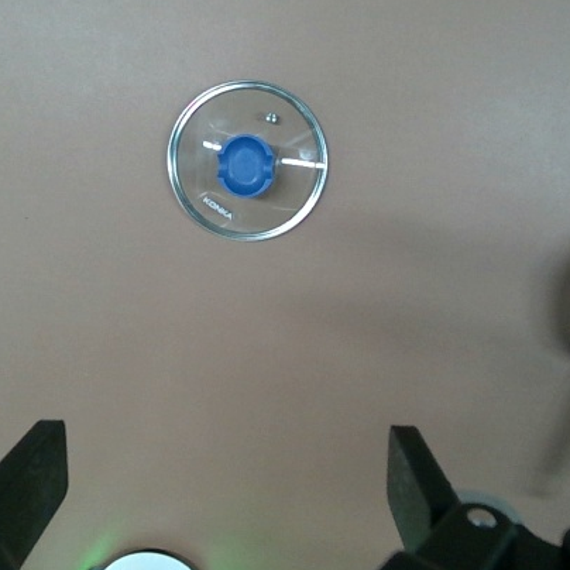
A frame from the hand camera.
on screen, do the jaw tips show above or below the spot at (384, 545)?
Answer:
above
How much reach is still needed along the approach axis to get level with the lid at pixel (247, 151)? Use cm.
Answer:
38.3 centimetres
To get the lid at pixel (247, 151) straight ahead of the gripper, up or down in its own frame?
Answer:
up
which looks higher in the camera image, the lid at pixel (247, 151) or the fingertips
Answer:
the lid at pixel (247, 151)
